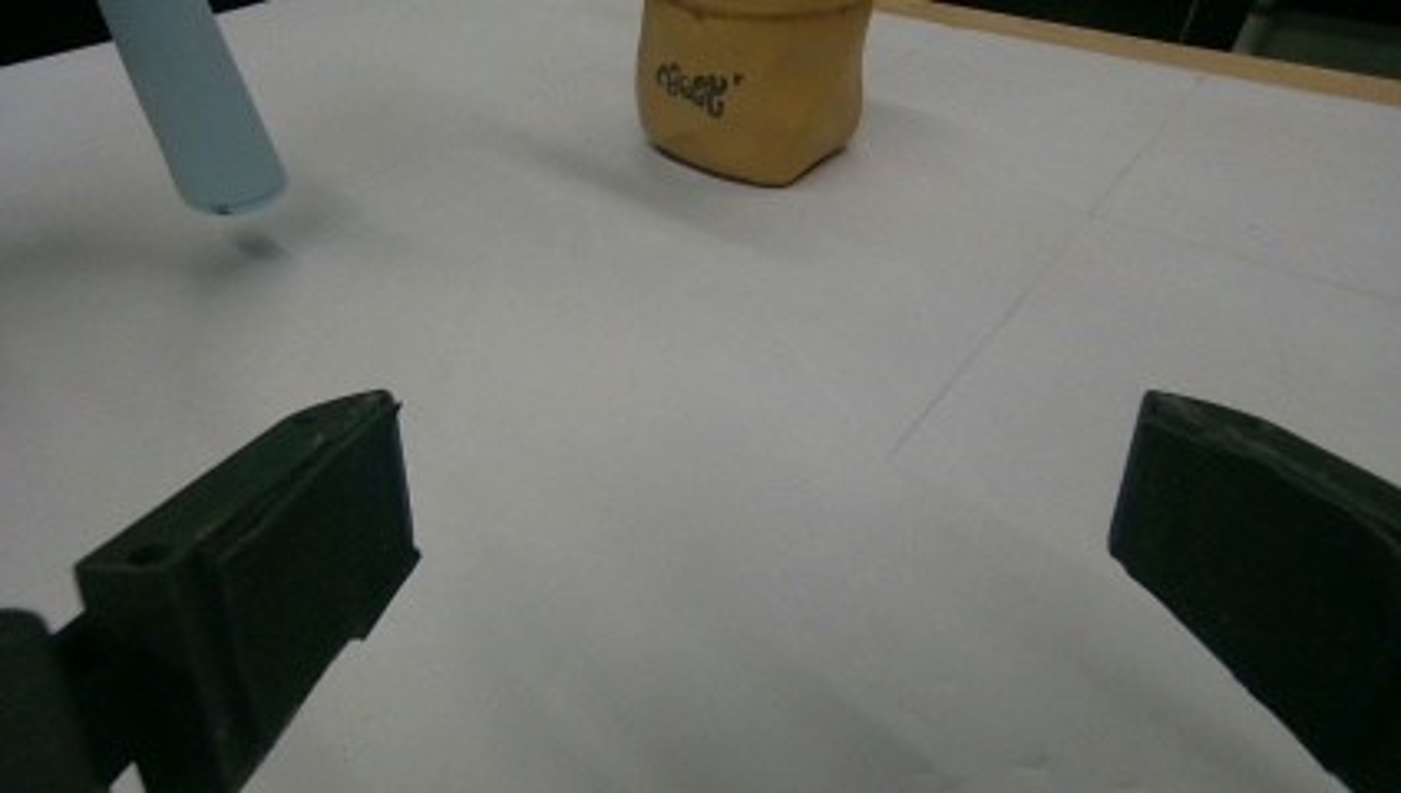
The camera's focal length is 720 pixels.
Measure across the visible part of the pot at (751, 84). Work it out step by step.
Actual size ≈ 8.2 cm
Edges: (636, 94), (860, 94)
Size in pixels = 860 - 636 = 224 px
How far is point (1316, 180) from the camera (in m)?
0.247
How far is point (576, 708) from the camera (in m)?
0.127
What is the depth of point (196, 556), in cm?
5.5
